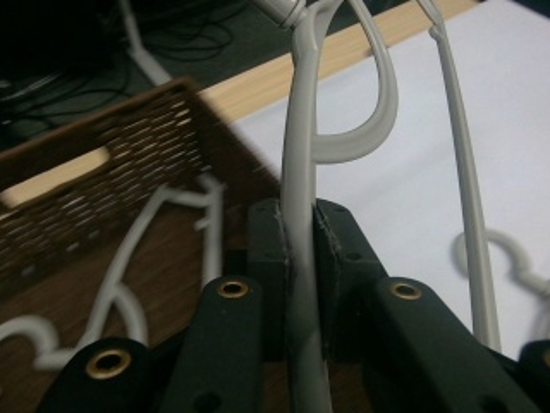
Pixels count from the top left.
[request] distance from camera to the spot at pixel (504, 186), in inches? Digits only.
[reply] 16.1
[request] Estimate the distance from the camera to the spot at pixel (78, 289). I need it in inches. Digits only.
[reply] 12.6
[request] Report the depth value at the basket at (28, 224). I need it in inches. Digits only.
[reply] 11.9
